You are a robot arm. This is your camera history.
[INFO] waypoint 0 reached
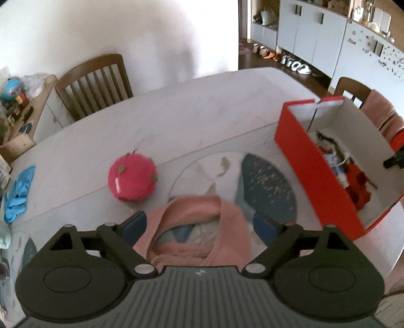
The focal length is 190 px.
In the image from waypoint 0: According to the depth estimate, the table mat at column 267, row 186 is 14.0 inches from the camera.
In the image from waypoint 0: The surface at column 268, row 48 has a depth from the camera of 92.0 inches.
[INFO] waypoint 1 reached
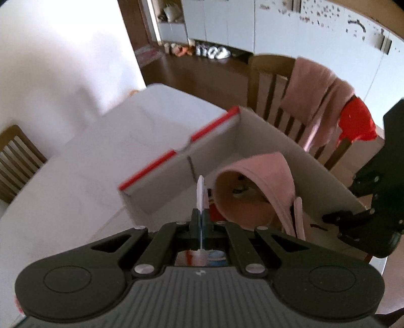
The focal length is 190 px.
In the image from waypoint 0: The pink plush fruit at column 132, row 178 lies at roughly 12.3 inches from the camera.
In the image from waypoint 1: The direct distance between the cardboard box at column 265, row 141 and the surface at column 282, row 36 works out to 68.4 inches.
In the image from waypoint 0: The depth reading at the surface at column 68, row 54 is 30.6 inches.
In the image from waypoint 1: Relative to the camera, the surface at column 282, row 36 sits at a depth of 52.4 inches.
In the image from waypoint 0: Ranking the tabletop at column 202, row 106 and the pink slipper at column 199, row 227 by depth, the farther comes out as the tabletop.
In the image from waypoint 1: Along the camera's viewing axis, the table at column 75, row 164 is 15.4 inches out.
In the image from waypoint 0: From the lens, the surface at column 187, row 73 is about 49.8 inches away.
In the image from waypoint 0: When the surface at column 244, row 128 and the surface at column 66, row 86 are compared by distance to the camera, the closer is the surface at column 244, row 128.
